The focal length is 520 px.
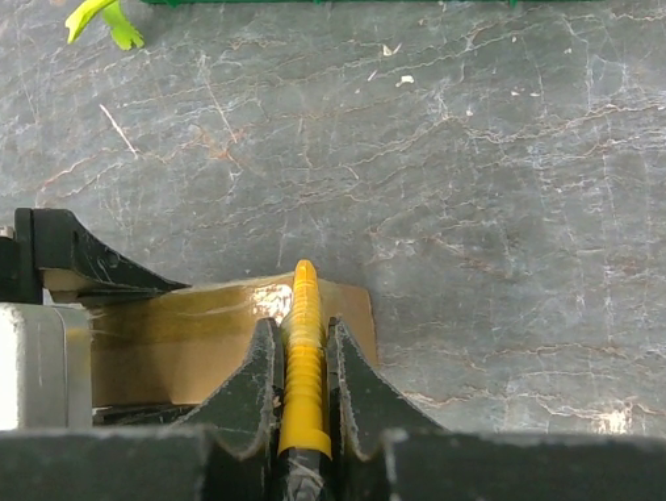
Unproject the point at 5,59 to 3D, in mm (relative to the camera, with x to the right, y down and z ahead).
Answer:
(-310, -181, 479)

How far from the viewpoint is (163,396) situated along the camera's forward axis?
8.90 inches

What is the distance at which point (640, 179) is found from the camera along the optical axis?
26.1 centimetres

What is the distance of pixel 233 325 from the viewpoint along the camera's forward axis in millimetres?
218

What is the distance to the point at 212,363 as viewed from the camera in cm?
21.9

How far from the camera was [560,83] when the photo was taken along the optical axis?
28.5 cm

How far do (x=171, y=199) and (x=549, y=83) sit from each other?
10.07 inches

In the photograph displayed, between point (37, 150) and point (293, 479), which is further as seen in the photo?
point (37, 150)

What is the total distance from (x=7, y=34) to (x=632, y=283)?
22.05 inches

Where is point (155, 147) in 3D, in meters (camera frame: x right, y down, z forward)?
(-0.134, -0.077, 0.386)

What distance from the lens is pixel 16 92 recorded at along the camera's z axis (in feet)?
1.521

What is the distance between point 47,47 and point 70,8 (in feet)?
0.132

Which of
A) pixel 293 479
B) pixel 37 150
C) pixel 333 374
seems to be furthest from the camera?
pixel 37 150

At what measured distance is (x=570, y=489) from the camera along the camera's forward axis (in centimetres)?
3.3

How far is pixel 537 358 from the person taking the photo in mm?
261

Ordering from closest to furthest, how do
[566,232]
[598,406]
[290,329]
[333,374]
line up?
[333,374]
[290,329]
[598,406]
[566,232]

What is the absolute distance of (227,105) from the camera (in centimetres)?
36.7

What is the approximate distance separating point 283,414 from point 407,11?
0.989 feet

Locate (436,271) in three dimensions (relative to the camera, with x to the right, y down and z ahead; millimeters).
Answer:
(58, 12, 289)

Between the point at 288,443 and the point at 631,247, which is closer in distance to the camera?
the point at 288,443

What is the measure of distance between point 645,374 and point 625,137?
0.388ft

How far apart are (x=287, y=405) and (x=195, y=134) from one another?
31.0cm

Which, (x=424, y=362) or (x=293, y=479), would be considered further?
(x=424, y=362)
